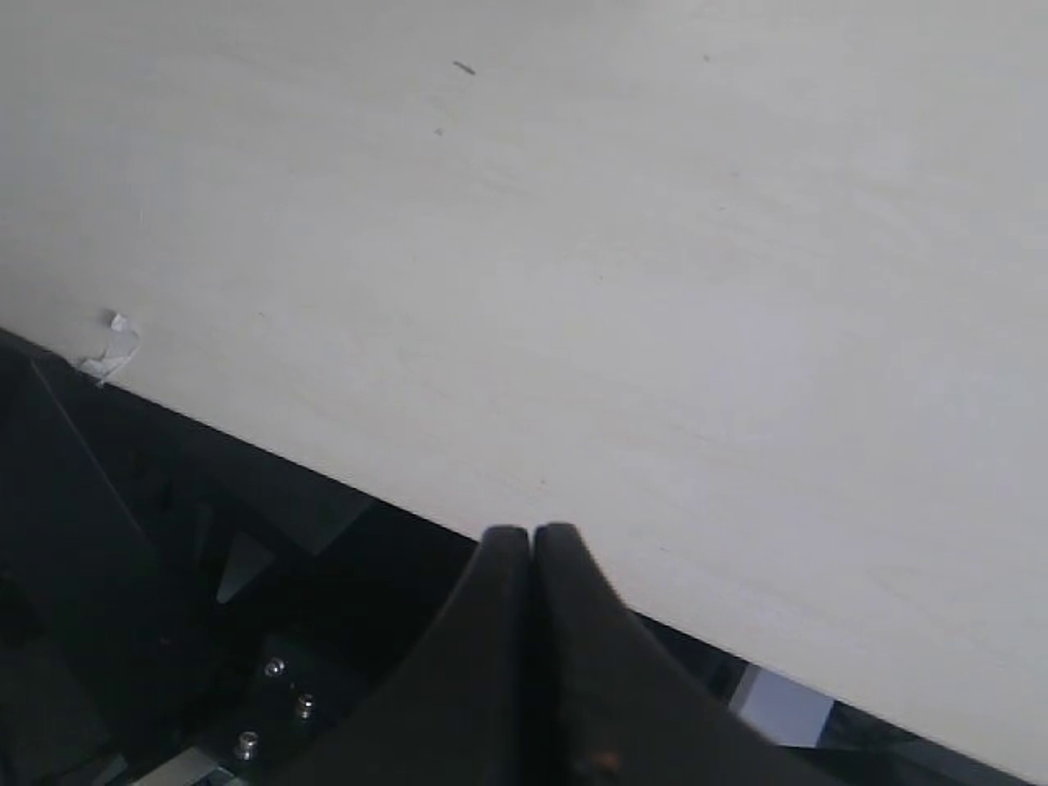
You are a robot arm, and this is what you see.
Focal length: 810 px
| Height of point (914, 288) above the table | 0.0 centimeters |
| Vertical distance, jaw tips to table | 24.9 centimeters |
